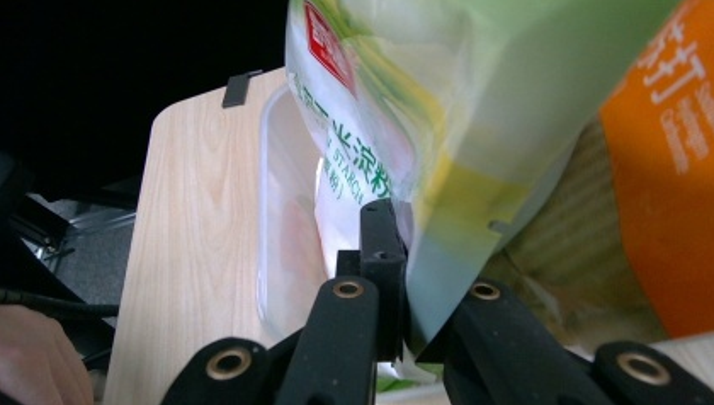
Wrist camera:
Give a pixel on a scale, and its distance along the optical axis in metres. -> I can't tell, because I don't see any scale.
